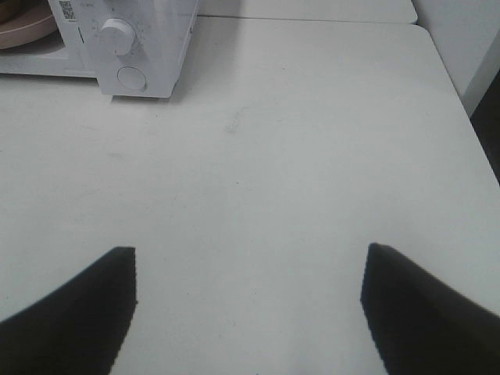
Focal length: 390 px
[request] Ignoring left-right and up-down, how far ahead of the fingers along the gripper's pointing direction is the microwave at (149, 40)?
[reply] About 0.38 m.
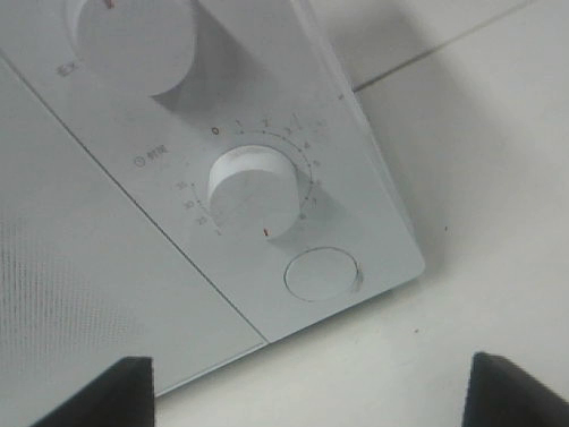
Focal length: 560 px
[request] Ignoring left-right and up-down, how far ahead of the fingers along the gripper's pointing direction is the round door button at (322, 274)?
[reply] About 0.15 m.
